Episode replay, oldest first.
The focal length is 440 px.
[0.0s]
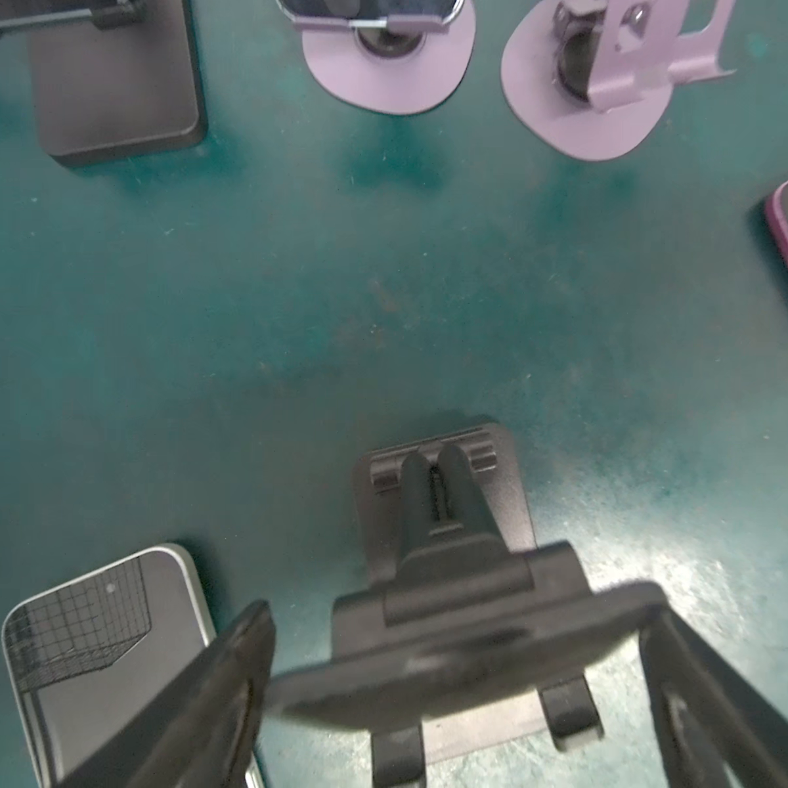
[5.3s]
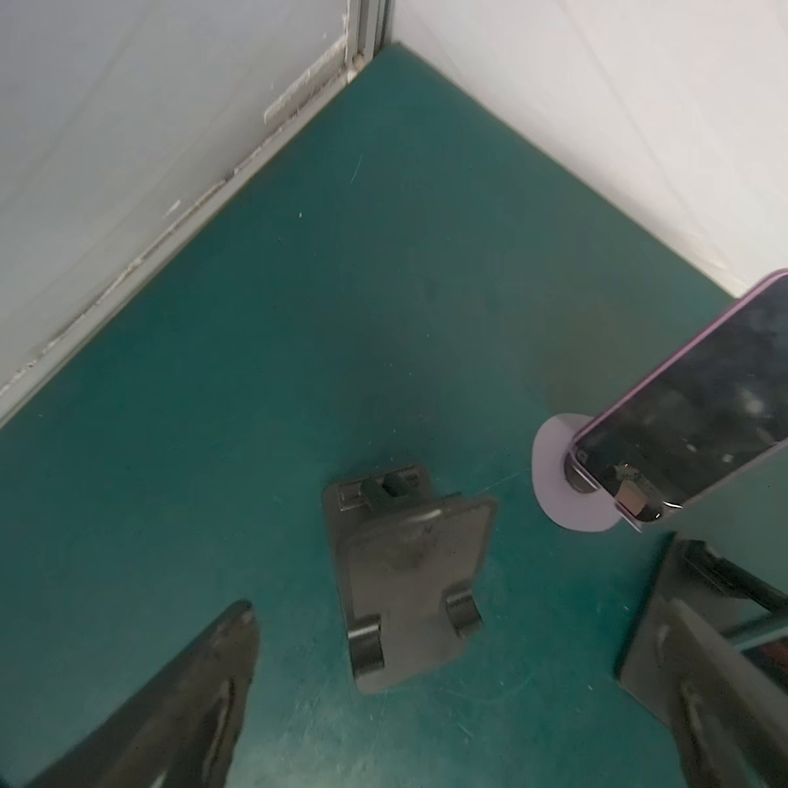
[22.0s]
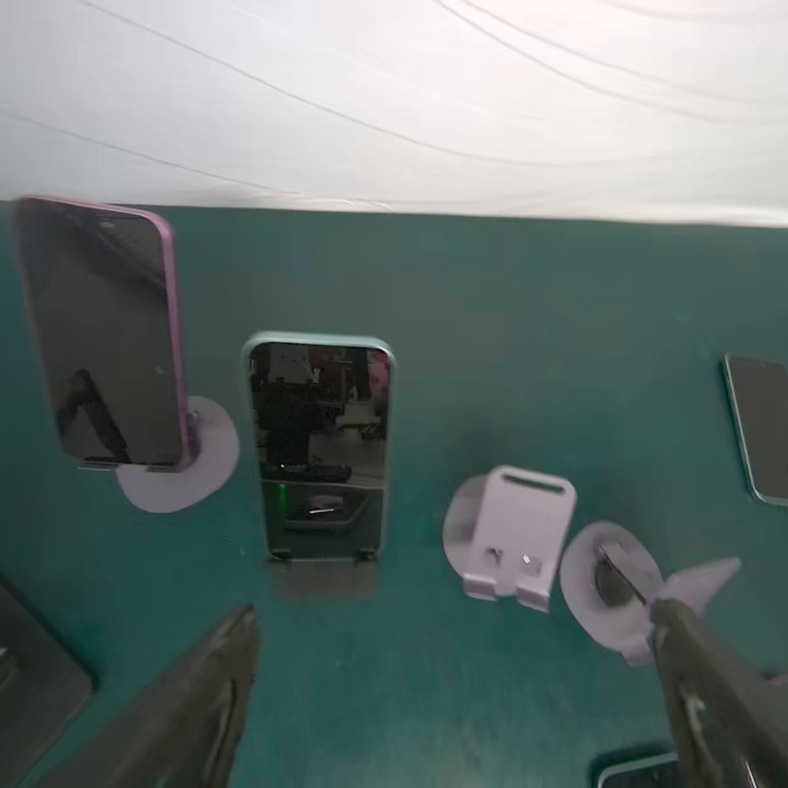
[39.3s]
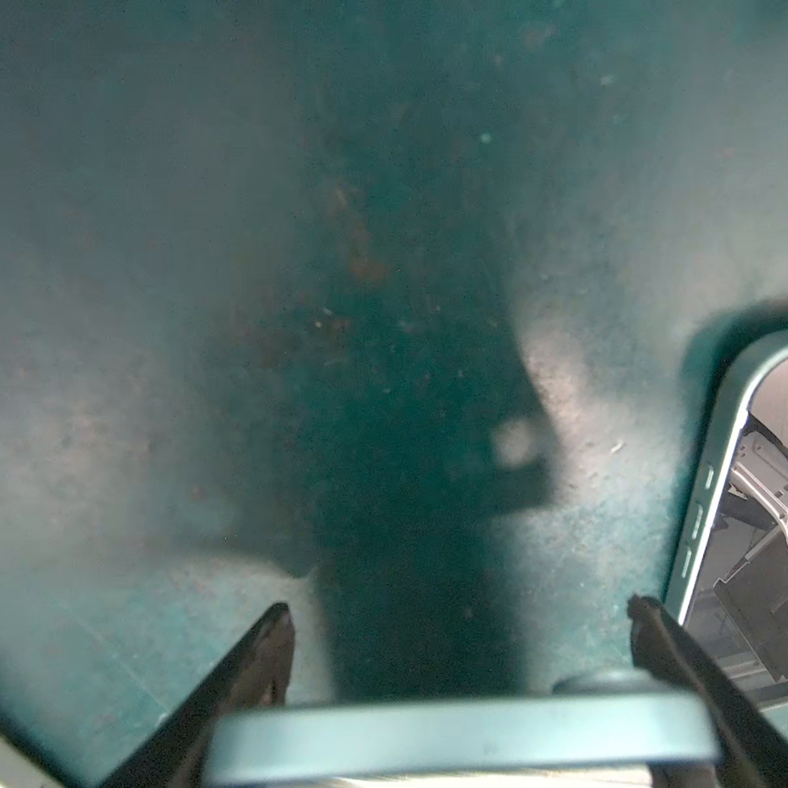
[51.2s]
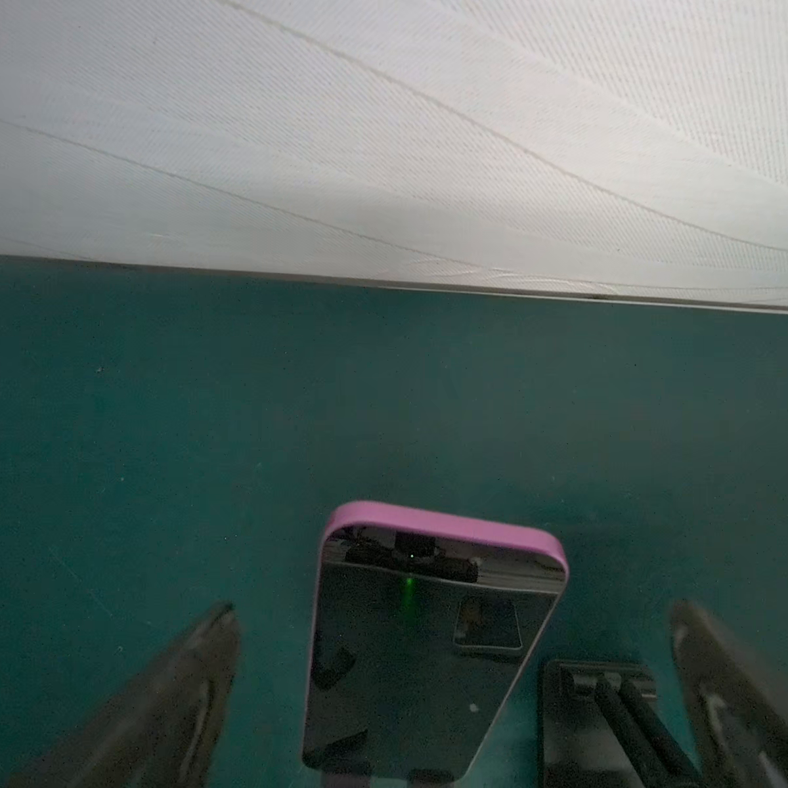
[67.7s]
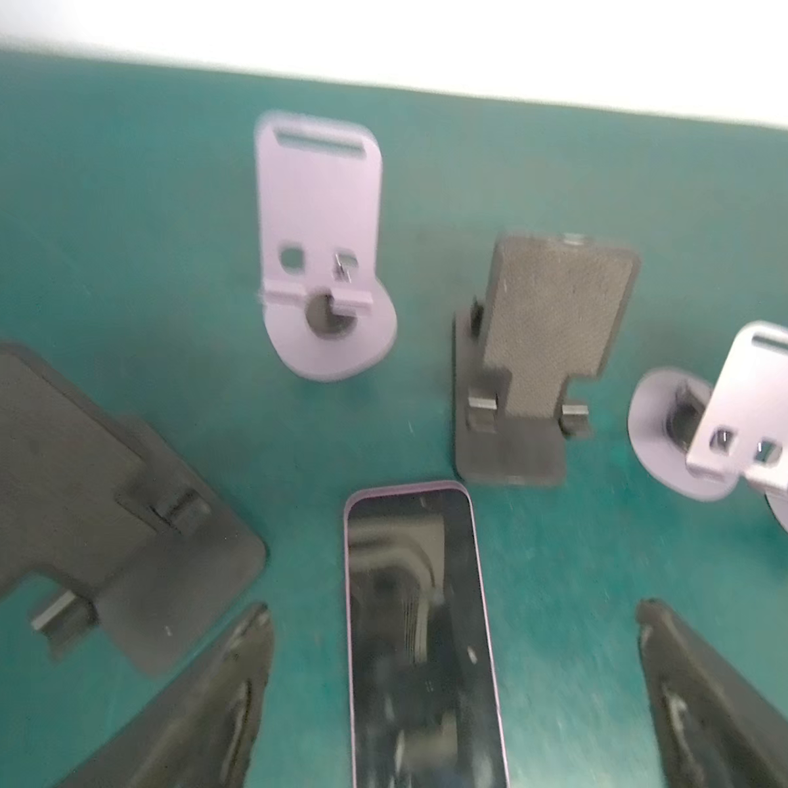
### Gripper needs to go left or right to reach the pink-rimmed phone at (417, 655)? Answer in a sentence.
That's left.

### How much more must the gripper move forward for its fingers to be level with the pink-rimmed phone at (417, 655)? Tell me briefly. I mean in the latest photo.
8.2 centimeters from the fingertips.

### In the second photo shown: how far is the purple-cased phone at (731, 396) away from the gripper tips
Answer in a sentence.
It's 20.6 centimeters.

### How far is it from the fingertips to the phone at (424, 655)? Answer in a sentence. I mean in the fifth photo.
The gap is 6.2 centimeters.

